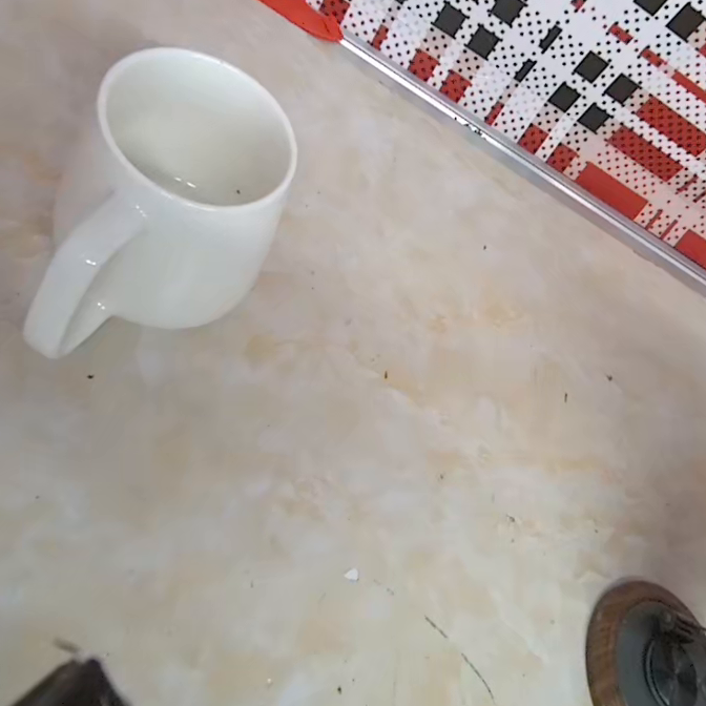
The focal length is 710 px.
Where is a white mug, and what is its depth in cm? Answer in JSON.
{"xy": [221, 128], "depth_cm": 32.8}
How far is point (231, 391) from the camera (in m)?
0.34
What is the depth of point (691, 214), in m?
0.64
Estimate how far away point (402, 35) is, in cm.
55.6
